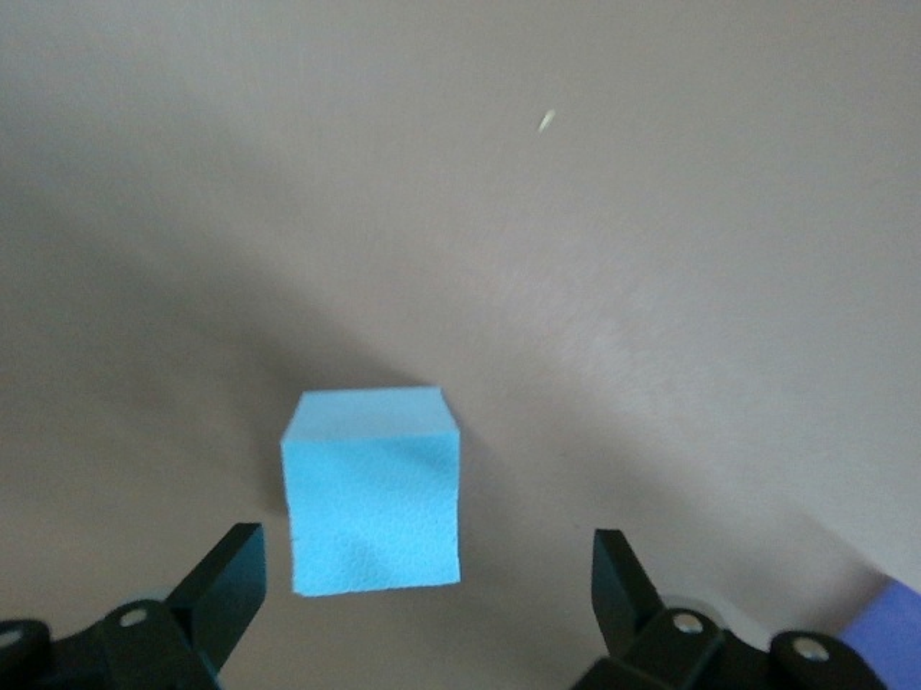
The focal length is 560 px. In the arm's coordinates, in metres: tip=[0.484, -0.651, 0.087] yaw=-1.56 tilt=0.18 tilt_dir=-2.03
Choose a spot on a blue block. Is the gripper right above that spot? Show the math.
Blue block: at (369, 456)
Going straight down, the gripper lands at: (421, 519)
Gap right in the image: about -0.017 m
Gap up in the image: about 0.024 m
Image right, in the arm's axes = (cos(yaw), sin(yaw)) = (cos(-1.56), sin(-1.56)) = (0.011, -1.000)
Image up, in the arm's axes = (-sin(yaw), cos(yaw)) = (1.000, 0.011)
Move = gap right * image right + gap up * image up = -0.017 * (0.011, -1.000) + 0.024 * (1.000, 0.011) = (0.024, 0.017) m
Target = tip + move = (0.484, -0.651) + (0.024, 0.017) = (0.508, -0.634) m
Length of the move = sqrt(0.024^2 + 0.017^2) = 0.029 m
Lined up (within 0.02 m)? 0.029 >= 0.02, so no
